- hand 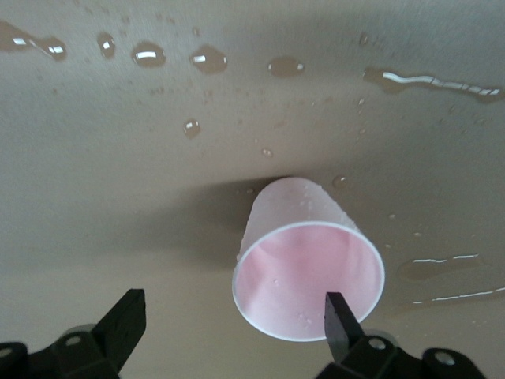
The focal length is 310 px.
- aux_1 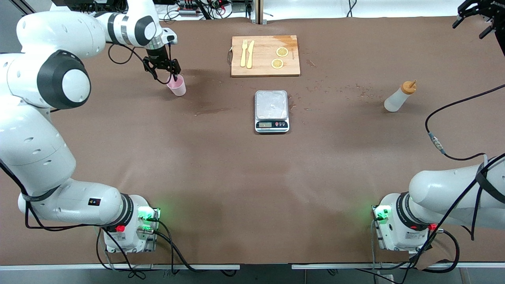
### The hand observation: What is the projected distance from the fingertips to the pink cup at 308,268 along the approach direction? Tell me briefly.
0.047 metres from the fingertips.

